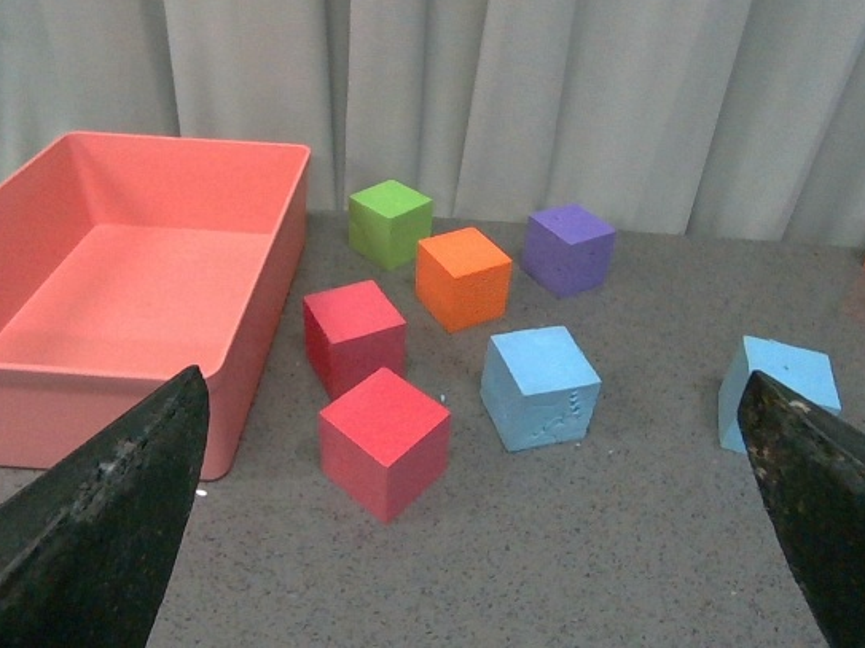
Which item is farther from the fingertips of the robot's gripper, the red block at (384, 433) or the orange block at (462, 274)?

The orange block

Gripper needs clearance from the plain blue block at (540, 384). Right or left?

Left

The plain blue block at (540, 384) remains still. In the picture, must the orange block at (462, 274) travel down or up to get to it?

Down

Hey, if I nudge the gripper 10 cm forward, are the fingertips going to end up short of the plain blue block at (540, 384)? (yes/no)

Yes

